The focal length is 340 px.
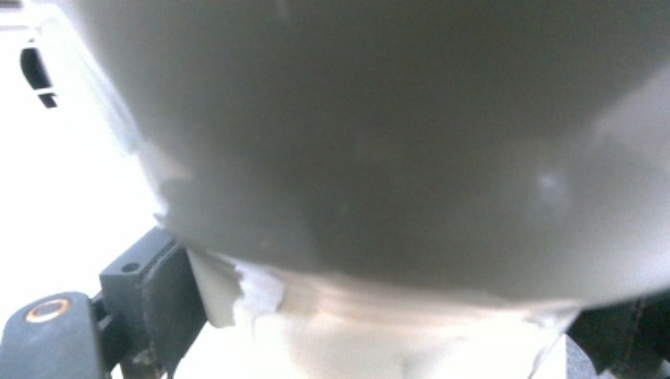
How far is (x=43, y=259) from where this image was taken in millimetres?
348

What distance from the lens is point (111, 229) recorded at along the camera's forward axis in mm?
400

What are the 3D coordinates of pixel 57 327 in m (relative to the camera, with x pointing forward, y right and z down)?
(0.055, -0.045, 0.023)

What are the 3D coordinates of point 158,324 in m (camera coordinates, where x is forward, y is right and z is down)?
(0.066, -0.034, 0.027)

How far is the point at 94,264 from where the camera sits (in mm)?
354

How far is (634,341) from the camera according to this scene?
2.53 inches

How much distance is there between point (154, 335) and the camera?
6.5 centimetres

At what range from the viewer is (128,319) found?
6.4 centimetres

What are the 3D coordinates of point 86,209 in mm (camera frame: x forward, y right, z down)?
(420, -306, 25)

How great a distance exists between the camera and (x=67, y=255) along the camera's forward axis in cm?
35.9

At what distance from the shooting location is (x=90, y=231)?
0.393m

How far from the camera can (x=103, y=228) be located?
0.401 metres
